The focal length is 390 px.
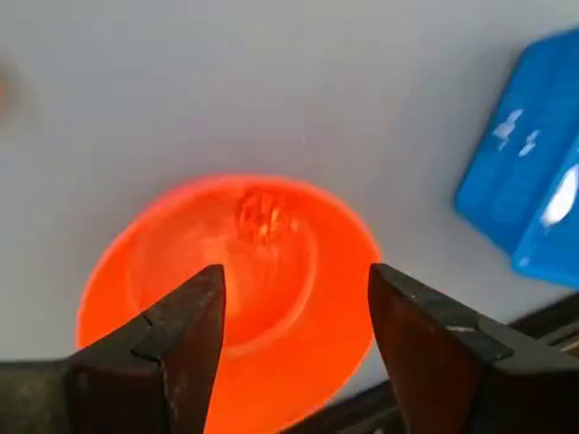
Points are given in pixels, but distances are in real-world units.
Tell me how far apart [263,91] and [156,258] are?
0.280 feet

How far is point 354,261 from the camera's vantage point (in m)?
0.167

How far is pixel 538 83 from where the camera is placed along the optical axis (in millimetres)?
181

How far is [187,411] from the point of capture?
68 mm

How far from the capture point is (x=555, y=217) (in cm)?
23.5

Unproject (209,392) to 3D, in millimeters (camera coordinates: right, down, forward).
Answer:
(-18, 38, 84)

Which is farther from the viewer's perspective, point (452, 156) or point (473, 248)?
point (473, 248)

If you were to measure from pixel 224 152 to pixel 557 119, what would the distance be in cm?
13.7

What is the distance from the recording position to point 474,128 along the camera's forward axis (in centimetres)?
20.2

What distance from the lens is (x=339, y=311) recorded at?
0.182 metres

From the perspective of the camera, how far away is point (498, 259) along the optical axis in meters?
0.243

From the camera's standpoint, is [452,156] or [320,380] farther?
[452,156]

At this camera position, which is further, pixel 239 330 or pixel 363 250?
pixel 239 330

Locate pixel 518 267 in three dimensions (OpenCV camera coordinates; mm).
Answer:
(94, 21, 168)

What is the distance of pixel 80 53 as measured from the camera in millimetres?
134

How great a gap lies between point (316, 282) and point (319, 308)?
0.012m

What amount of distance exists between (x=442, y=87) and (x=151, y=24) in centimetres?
13.1
